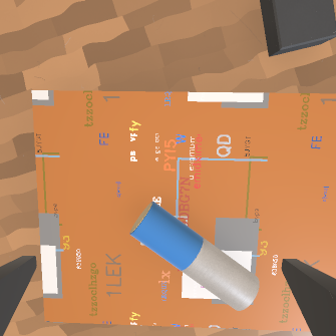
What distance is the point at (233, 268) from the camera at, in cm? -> 15.7 centimetres
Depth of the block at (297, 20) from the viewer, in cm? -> 15.8 centimetres
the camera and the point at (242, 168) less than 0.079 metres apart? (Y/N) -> N
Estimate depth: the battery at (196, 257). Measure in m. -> 0.151 metres
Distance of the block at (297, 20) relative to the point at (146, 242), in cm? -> 13.5 centimetres
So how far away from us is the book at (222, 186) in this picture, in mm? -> 167 millimetres
